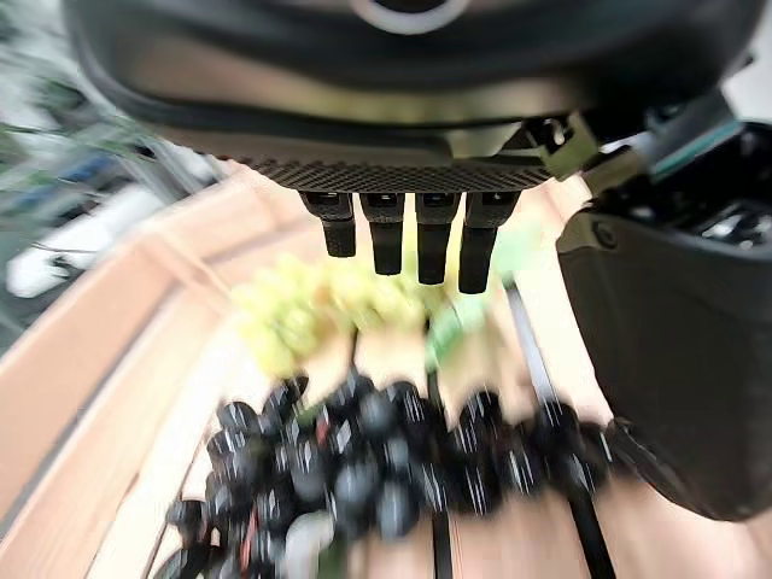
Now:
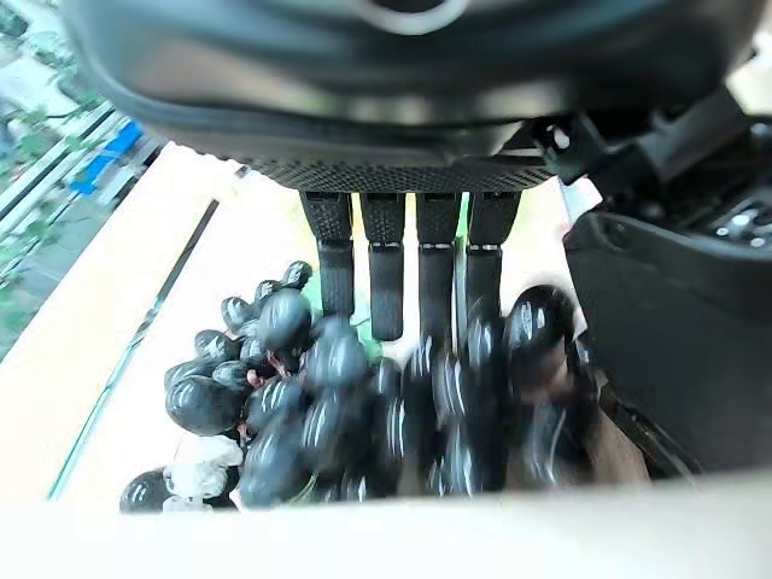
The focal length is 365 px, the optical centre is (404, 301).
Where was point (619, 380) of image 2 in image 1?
on the gripper
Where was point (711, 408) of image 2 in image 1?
on the gripper
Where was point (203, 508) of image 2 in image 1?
out of view
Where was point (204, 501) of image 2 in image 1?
out of view
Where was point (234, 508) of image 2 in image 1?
out of view
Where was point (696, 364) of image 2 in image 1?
on the gripper
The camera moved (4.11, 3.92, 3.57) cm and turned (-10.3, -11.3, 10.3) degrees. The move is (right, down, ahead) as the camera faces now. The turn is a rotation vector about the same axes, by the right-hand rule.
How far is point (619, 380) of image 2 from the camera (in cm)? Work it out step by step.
Match in image 1: it moves with the camera, so can't triangulate
Depth ≈ 8.4 cm
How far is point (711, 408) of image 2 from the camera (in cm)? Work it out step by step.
Match in image 1: it moves with the camera, so can't triangulate
Depth ≈ 6.4 cm
